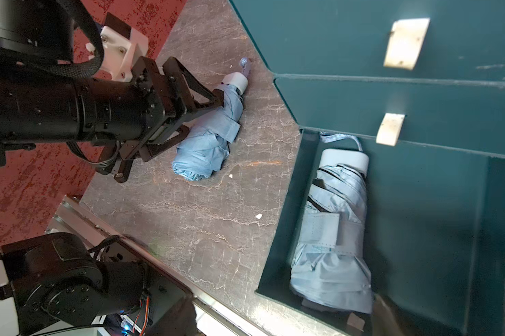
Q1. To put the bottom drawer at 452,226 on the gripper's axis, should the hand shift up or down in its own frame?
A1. down

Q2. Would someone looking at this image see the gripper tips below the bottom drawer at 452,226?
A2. yes

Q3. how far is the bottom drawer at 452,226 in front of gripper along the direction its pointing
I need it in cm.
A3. about 12.6 cm

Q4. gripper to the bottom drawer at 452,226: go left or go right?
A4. right

